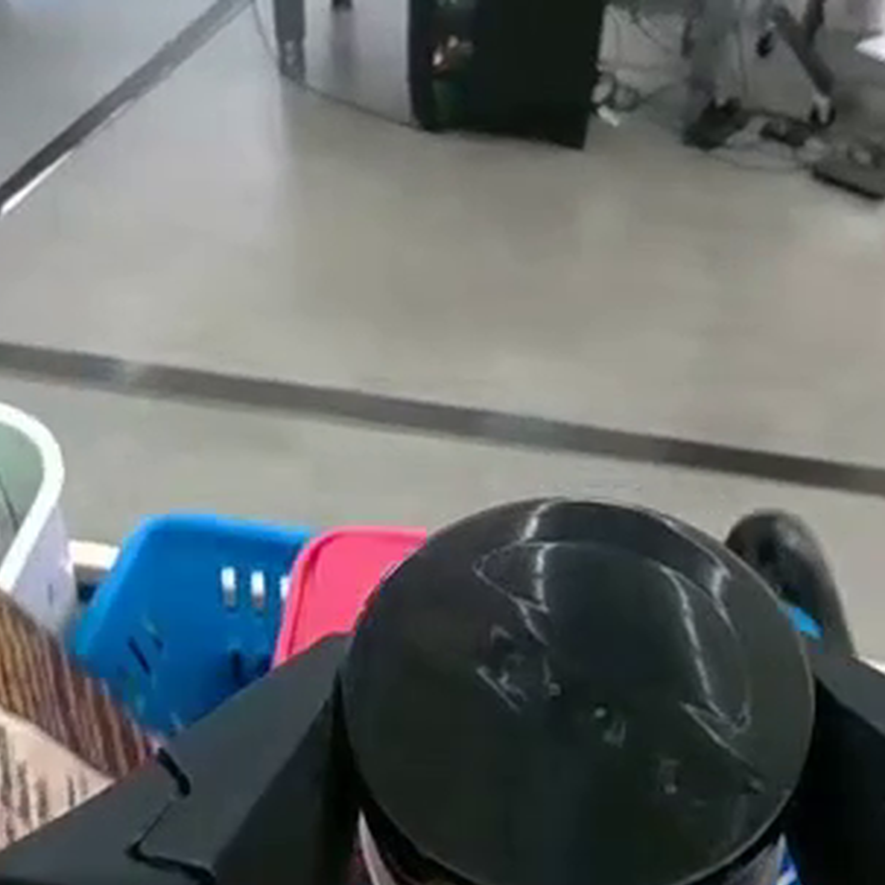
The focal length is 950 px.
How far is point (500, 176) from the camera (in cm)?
230.6
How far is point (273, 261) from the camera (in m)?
1.963
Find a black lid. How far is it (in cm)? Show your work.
Position in the image: (576, 687)
Opposite edges: (343, 705), (810, 705)
Apparent span = 810 - 343 = 467 px
Physical span: about 4.3 cm
Depth = focal length * physical span / apparent span = 950 * 4.3 / 467 = 8.7 cm
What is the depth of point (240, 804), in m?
0.067
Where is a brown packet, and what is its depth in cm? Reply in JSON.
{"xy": [13, 743], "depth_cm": 10.8}
